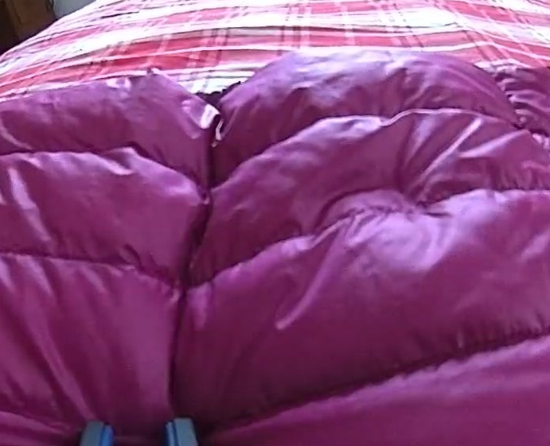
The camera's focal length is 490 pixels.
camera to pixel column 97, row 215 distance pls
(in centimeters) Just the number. 12.2
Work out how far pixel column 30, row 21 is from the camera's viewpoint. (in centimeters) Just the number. 178.8
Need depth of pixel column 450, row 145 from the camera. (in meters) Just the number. 0.129
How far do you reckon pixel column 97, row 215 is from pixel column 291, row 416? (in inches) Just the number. 2.8
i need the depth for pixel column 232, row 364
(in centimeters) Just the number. 10.3
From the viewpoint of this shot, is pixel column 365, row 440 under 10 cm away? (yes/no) Yes.
